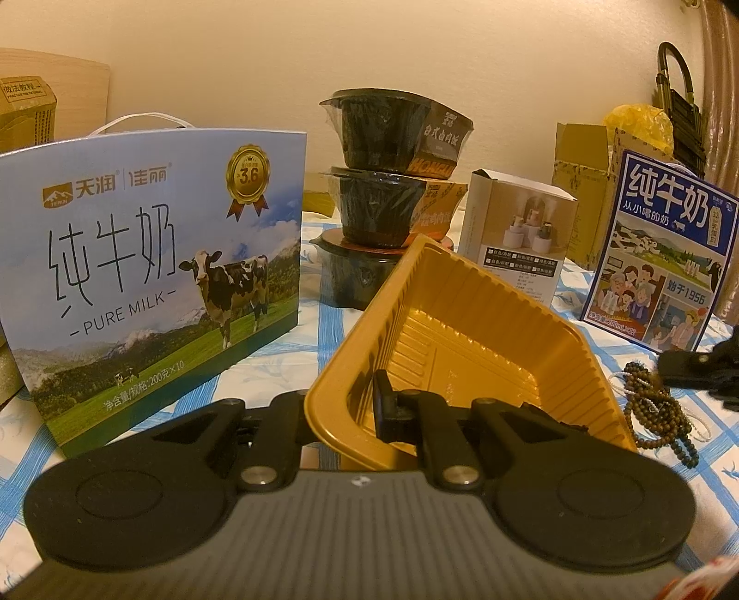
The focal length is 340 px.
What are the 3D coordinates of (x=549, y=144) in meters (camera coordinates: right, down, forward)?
(0.750, -0.582, 1.118)

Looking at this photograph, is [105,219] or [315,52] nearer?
[105,219]

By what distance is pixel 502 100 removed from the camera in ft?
3.438

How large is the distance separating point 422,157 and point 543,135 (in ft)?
3.588

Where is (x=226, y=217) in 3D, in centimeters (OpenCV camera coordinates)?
(-9.9, -5.6, 23.9)

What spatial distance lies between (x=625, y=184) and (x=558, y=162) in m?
0.618

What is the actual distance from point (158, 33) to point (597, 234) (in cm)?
156.0

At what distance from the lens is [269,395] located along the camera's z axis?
263 millimetres

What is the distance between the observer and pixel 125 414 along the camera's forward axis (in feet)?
0.637

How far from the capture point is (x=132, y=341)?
0.630 ft

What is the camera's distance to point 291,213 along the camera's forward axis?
0.995ft

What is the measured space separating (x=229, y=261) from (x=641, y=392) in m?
0.440

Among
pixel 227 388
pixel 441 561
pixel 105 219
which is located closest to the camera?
pixel 441 561

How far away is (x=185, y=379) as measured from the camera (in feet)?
0.799

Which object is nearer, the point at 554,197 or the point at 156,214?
the point at 156,214

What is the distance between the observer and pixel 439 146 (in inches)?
14.49

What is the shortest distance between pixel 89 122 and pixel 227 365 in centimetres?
120.2

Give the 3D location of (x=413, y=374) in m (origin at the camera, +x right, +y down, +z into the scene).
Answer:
(0.040, 0.060, 0.248)

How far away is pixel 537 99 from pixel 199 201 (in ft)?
4.366

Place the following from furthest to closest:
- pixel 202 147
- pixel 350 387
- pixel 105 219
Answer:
pixel 202 147 → pixel 105 219 → pixel 350 387

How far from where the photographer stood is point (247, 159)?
23.8 centimetres

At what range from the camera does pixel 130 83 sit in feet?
2.894
